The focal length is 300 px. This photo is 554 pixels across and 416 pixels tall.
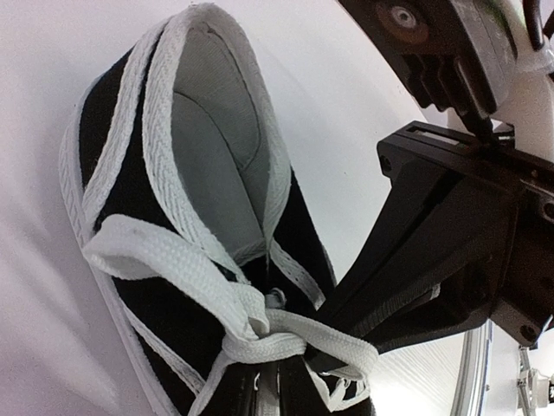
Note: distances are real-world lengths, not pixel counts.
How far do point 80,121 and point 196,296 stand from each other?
6.9 cm

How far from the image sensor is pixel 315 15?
1.170 ft

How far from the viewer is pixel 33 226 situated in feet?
0.322

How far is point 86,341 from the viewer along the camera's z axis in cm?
9.7

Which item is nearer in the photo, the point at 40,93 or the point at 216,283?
the point at 216,283

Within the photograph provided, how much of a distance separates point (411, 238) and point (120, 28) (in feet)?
0.670

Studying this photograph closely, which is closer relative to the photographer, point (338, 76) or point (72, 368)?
point (72, 368)

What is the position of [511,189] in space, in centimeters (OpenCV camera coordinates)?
(7.4, -0.4, 6.9)

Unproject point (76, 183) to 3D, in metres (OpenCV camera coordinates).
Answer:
(-0.061, -0.006, 0.081)

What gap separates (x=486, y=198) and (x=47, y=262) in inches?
6.39

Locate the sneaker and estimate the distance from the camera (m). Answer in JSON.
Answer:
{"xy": [164, 298], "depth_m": 0.075}

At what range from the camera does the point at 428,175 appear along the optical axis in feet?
0.311

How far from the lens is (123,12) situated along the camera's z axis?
6.34 inches

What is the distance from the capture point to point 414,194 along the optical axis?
0.094m

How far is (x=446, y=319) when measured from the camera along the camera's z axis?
0.094 m

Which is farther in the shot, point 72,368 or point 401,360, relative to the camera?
point 401,360

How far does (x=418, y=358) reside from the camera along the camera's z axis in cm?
23.6

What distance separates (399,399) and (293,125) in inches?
9.95
